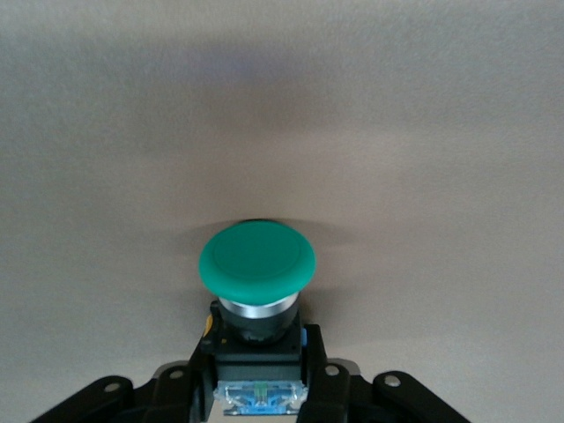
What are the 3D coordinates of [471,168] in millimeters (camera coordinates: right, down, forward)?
(68, -17, 123)

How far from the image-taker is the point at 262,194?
12.3 cm

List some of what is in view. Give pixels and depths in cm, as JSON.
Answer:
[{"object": "green-capped button", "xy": [257, 282], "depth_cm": 10.5}]

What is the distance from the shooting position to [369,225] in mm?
132

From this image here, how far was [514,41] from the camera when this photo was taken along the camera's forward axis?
0.338 ft

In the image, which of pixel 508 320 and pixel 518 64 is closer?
pixel 518 64

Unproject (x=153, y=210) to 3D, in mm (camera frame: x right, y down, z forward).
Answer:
(-47, -2, 123)

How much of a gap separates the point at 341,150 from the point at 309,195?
0.064 ft

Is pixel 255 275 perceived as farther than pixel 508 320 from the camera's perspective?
No

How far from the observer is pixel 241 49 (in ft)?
0.326

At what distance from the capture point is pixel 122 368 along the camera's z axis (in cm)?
16.3

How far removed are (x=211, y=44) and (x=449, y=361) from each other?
0.598 feet

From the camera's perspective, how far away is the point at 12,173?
11.3 cm

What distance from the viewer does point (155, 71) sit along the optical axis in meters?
0.101

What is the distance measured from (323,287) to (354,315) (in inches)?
0.90

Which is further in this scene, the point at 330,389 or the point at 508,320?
the point at 508,320

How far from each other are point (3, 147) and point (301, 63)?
0.099 metres

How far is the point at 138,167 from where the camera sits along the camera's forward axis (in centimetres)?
11.5
